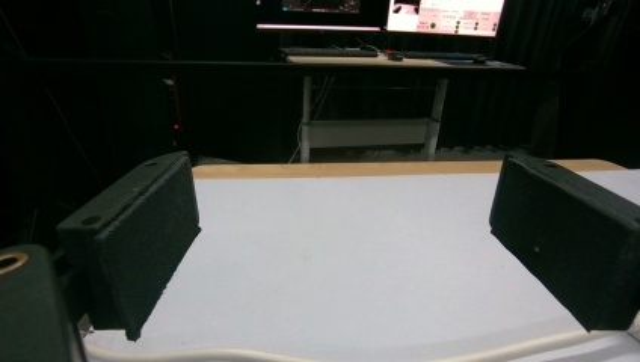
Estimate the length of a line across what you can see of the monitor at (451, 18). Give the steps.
Physical size: about 57.8 cm
Edge pixels: (387, 18), (500, 18)
Size in the image = 500 - 387 = 113 px
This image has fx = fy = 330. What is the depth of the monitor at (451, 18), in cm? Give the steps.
Distance from the camera = focal length * physical size / size in the image = 330 * 57.8 / 113 = 168.8 cm
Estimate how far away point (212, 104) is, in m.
2.01
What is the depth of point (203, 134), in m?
2.08
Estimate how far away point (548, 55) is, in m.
2.33
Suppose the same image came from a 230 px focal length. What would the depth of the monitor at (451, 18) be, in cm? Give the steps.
Distance from the camera = focal length * physical size / size in the image = 230 * 57.8 / 113 = 117.6 cm
